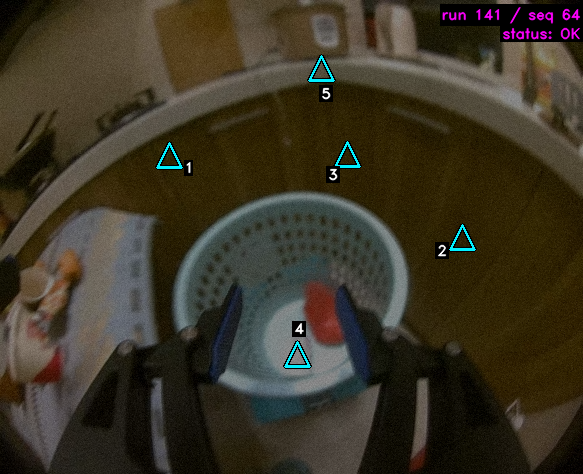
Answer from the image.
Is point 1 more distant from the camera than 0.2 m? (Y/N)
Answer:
Y
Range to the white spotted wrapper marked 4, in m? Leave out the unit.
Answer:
0.385
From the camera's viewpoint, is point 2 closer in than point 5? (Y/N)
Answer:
Y
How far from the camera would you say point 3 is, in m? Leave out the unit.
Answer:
0.591
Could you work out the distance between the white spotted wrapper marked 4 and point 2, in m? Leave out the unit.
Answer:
0.402
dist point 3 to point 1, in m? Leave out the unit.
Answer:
0.464
